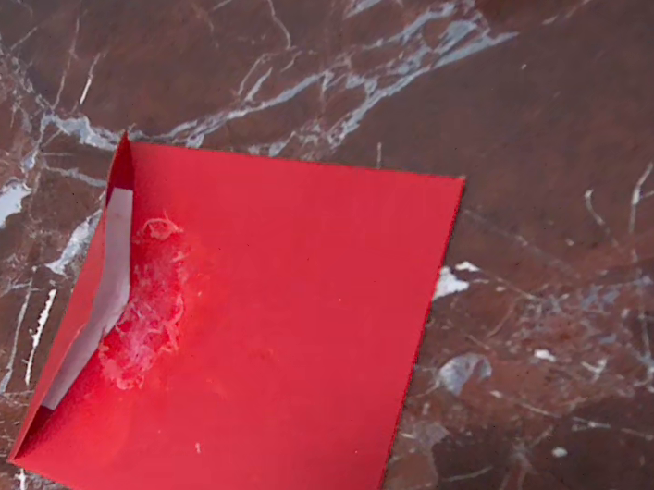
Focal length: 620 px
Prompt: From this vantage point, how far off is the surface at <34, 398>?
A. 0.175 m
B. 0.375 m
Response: A

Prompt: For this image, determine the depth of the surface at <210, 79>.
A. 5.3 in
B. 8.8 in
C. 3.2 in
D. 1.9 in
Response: B

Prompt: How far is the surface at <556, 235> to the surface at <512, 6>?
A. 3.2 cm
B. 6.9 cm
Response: B

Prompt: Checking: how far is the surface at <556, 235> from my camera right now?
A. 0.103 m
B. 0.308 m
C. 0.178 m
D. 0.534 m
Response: C

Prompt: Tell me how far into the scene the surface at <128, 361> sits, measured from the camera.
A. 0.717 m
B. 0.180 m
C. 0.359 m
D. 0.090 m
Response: B

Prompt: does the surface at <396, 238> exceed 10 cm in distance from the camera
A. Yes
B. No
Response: A

